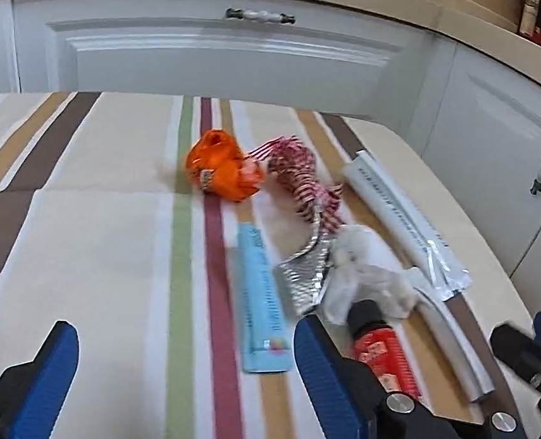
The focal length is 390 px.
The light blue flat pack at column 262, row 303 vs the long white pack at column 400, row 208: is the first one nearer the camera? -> Yes.
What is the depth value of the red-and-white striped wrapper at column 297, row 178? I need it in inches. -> 10.8 in or so.
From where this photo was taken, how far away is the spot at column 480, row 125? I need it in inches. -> 26.7 in, roughly.
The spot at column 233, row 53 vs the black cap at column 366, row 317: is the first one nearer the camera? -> No.
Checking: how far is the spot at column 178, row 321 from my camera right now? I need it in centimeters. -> Depth: 18.0 cm.
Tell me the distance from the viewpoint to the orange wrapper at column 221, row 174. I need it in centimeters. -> The orange wrapper at column 221, row 174 sits about 25.3 cm away.
